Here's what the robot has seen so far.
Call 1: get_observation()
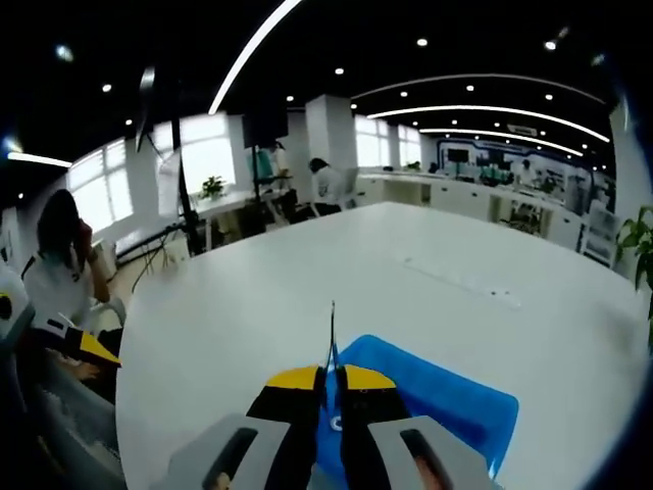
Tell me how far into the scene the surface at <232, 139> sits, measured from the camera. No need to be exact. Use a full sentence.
The surface at <232, 139> appears at a camera distance of 3479 mm.
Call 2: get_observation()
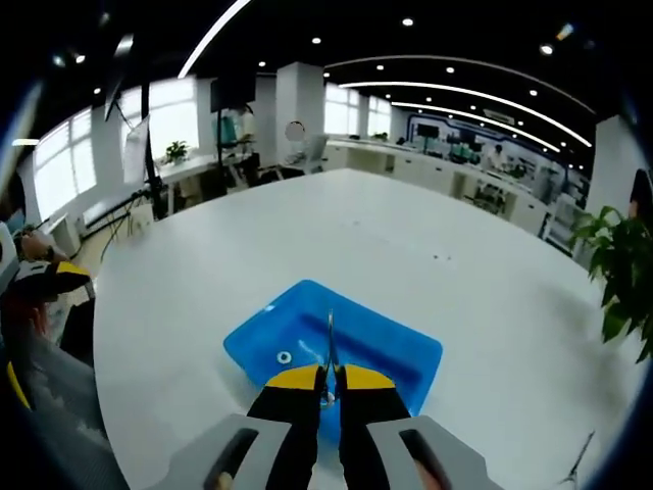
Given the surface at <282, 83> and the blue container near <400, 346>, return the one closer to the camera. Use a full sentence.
Of the surface at <282, 83> and the blue container near <400, 346>, the lower depth value goes to the blue container near <400, 346>.
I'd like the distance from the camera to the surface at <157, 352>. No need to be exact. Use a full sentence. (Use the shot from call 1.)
Relative to the camera, the surface at <157, 352> sits at a depth of 233 mm.
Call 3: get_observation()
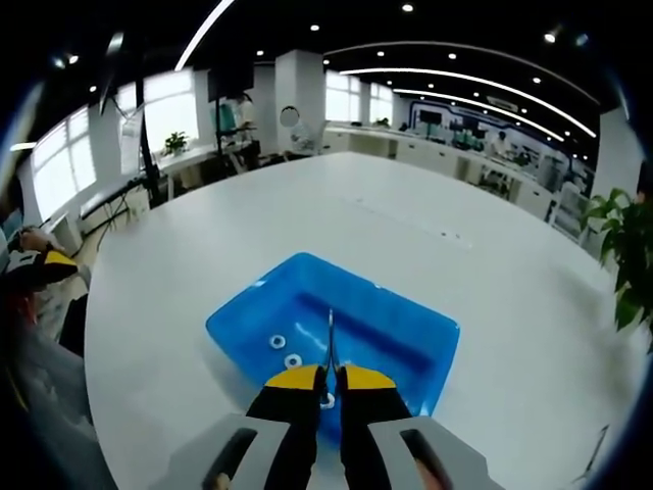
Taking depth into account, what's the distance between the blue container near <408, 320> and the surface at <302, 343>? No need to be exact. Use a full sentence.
Measured in 3D, the distance from the blue container near <408, 320> to the surface at <302, 343> is 98 mm.
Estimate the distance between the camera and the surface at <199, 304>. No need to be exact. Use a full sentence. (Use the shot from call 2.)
Looking through the camera, the surface at <199, 304> is about 268 mm away.
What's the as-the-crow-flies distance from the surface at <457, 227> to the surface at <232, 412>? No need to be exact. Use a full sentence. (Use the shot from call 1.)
The surface at <457, 227> and the surface at <232, 412> sit about 787 mm from each other.
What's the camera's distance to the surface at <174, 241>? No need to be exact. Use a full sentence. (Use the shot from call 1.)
The distance between the camera and the surface at <174, 241> comes out to 474 mm.
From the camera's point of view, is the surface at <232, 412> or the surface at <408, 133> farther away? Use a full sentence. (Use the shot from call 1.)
From the camera's viewpoint, the farther of the surface at <408, 133> and the surface at <232, 412> is the surface at <408, 133>.
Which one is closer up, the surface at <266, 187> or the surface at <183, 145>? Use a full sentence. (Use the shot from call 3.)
Of the surface at <266, 187> and the surface at <183, 145>, the shallower in depth is the surface at <266, 187>.
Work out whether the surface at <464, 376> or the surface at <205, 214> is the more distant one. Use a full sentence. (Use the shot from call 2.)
Measured from the camera, the farther of the surface at <464, 376> and the surface at <205, 214> is the surface at <205, 214>.
